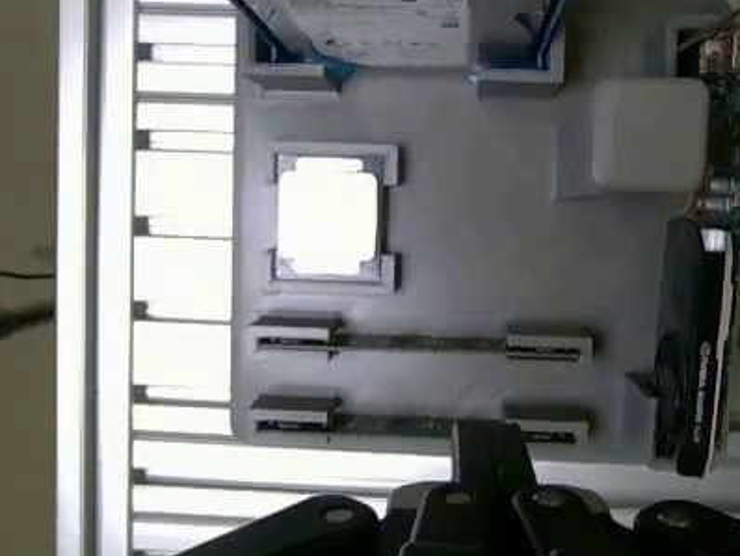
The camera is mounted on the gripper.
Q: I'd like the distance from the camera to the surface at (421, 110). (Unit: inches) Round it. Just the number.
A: 13
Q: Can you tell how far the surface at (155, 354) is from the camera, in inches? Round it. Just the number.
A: 14
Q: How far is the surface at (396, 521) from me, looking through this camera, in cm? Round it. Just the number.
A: 11
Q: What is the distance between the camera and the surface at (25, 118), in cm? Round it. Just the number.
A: 123
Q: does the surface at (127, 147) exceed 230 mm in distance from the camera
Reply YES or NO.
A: YES
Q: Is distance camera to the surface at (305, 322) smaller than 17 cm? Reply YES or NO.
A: NO
